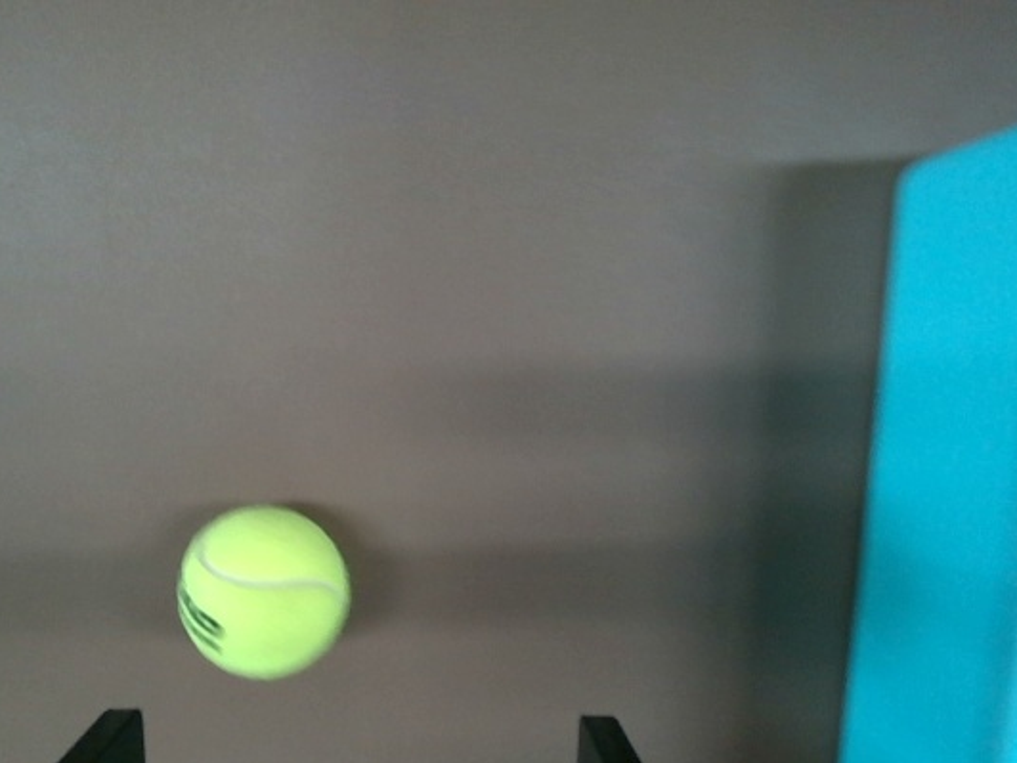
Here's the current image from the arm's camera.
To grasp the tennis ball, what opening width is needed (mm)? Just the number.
68
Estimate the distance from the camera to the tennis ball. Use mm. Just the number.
287
